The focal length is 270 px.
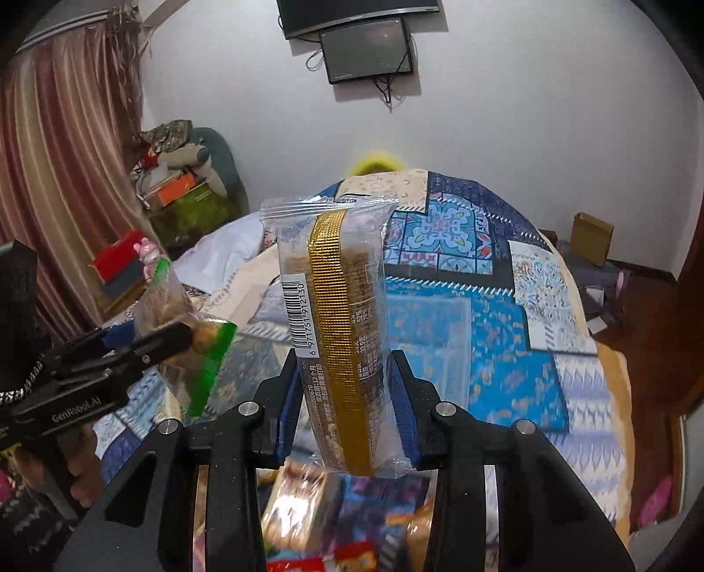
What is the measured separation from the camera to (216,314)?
0.436 meters

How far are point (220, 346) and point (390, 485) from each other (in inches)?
7.25

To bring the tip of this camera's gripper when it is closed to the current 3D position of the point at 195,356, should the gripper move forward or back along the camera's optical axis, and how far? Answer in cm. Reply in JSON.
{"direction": "forward", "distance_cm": 3.3}

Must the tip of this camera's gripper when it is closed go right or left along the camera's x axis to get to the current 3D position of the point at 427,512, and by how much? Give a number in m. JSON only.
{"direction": "right", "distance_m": 0.068}

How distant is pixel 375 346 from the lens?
0.099 meters

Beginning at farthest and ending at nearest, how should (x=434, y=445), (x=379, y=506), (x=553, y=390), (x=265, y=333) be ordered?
(x=265, y=333) → (x=553, y=390) → (x=379, y=506) → (x=434, y=445)

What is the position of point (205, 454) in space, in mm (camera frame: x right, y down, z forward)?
(-41, 49, 63)

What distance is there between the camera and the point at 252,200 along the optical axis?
1668mm

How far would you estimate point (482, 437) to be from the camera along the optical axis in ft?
0.212

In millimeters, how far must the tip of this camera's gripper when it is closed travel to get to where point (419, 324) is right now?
218

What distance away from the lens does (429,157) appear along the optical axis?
3.780 ft

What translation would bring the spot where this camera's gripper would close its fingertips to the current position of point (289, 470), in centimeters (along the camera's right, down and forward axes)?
(-4.2, 9.9, 4.3)

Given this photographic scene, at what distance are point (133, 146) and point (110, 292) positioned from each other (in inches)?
52.16

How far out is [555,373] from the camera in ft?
0.771

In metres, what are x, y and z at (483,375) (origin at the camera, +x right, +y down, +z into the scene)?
(0.151, 0.090, 0.259)

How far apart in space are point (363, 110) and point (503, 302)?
46.23 inches

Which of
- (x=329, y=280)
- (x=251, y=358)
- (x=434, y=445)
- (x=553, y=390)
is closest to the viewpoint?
(x=434, y=445)

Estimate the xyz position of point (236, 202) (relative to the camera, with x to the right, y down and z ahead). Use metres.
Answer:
(-0.705, -0.587, 1.614)

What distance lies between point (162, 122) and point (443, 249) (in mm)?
2184

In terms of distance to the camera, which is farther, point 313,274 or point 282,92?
point 282,92

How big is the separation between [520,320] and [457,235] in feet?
0.665

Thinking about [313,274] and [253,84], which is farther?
[253,84]

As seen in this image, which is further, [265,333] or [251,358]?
[265,333]

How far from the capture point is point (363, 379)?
3.85 inches

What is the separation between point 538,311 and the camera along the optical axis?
0.318m

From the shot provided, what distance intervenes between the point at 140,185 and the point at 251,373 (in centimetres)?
181.9

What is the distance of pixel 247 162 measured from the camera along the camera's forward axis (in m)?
1.483
